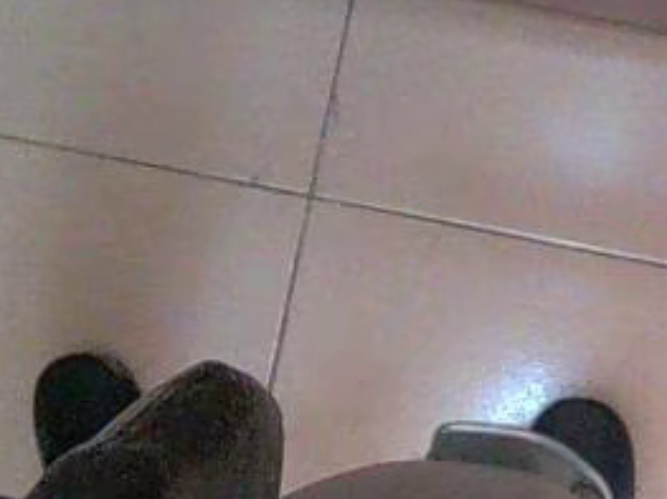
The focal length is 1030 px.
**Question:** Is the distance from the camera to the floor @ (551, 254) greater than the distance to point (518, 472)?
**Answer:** yep

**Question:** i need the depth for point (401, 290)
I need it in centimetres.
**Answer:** ~62.4 cm

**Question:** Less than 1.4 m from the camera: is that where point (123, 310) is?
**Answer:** yep

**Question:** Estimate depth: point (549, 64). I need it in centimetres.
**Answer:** ~61.4 cm

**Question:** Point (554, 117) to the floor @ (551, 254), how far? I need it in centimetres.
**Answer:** ~8.2 cm

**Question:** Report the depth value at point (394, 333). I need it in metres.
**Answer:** ~0.622 m

